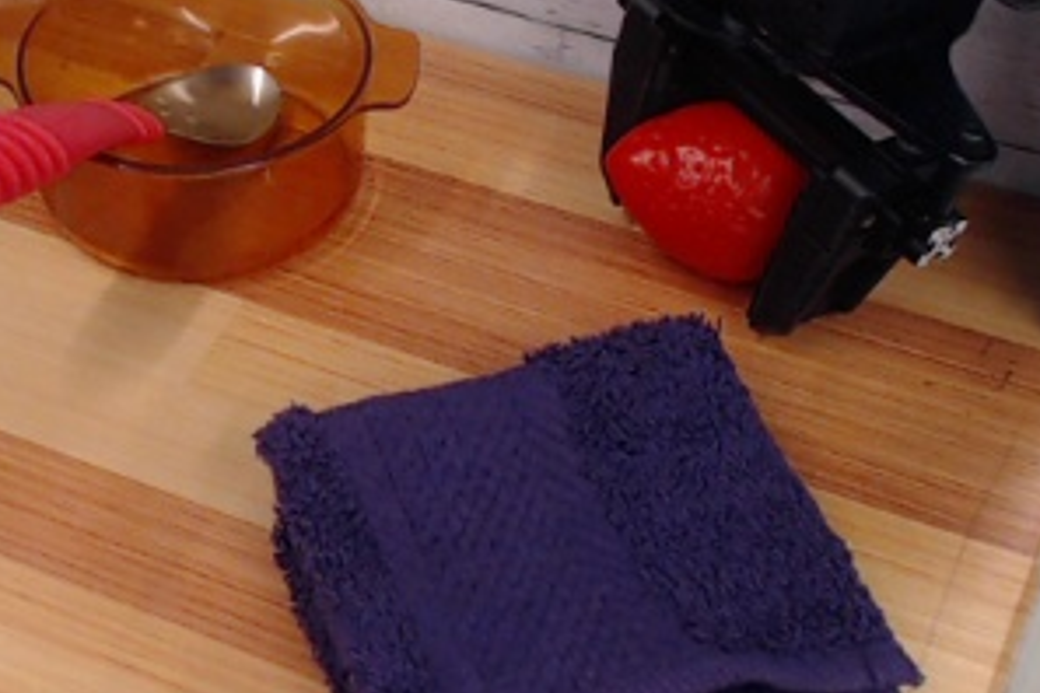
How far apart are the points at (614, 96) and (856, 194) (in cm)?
7.6
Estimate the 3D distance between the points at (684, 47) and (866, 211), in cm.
6.7
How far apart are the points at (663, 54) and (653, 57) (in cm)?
0.3
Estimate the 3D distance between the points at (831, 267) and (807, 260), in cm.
0.7
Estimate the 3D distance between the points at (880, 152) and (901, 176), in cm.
0.7
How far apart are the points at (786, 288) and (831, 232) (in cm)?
2.2
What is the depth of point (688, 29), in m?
0.48
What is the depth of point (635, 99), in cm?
48.8
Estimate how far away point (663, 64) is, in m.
0.48
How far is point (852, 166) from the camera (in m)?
0.44
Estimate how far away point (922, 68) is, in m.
0.44
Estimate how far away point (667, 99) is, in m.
0.49
